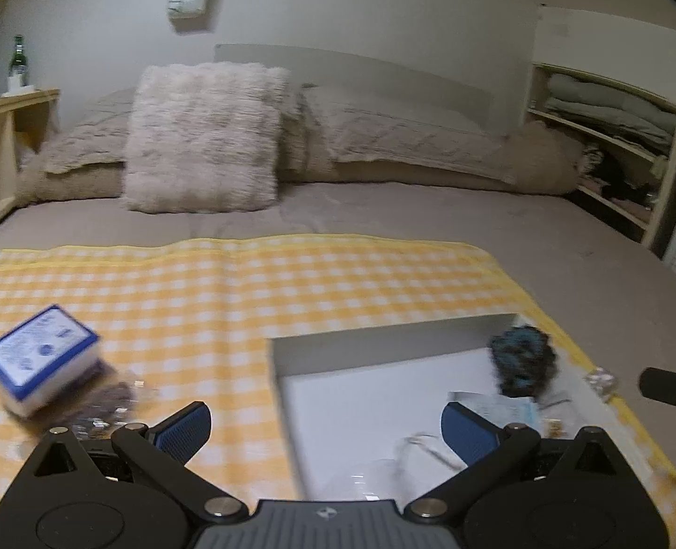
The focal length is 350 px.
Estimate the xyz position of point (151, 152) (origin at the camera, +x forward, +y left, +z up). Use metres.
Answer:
(0.641, 0.392, 0.274)

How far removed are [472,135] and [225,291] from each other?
39.78 inches

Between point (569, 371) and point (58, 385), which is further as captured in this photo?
point (569, 371)

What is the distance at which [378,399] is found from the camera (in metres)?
0.320

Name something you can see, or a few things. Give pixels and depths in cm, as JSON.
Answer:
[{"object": "box", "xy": [373, 344], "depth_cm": 35.0}]

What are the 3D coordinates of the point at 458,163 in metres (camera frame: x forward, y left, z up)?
(1.030, -0.379, 0.363)

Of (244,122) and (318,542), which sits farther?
(244,122)

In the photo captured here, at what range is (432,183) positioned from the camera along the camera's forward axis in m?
1.031

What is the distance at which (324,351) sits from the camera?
33.4cm

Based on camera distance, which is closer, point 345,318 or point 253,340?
point 253,340

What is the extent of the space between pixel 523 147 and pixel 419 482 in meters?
1.408

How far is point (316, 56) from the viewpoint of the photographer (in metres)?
1.070

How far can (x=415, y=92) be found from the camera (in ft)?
4.097

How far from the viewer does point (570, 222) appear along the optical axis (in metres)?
1.004

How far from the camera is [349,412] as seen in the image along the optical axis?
0.304 m

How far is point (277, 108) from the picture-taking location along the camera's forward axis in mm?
726

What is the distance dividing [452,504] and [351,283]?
451 mm

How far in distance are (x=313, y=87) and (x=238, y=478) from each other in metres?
1.181
